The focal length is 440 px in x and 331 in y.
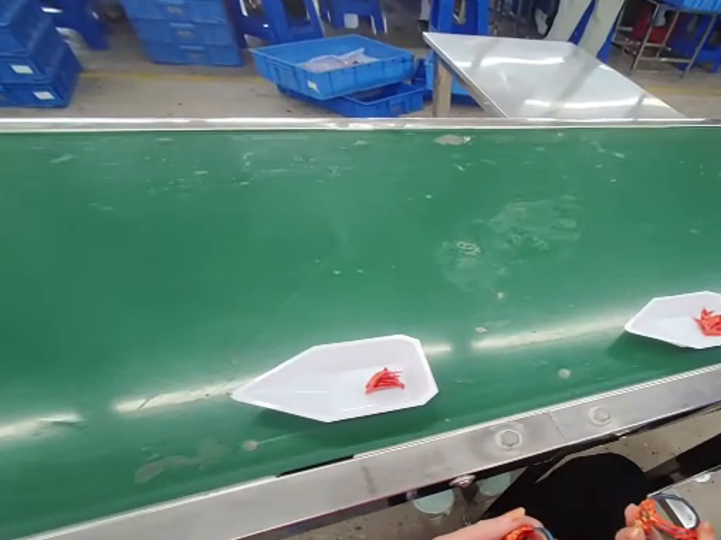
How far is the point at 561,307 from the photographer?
404 millimetres

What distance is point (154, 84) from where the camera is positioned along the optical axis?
101.98 inches

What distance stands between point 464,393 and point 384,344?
3.26 inches

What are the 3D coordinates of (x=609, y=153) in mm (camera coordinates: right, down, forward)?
(386, -251, 684)

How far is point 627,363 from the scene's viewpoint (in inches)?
13.33

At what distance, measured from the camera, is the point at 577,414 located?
292 mm

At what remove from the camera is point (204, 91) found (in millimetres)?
2489

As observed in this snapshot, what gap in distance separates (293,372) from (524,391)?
179 mm

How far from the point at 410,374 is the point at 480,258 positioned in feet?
0.683

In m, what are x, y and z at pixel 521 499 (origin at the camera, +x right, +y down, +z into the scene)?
(0.202, 0.413, 0.513)

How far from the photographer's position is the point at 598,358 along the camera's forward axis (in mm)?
345

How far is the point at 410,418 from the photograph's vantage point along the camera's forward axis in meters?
0.330

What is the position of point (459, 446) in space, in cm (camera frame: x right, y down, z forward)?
(6.4, 16.6, 29.1)

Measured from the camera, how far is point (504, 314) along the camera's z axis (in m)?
0.400

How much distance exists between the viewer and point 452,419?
0.324m
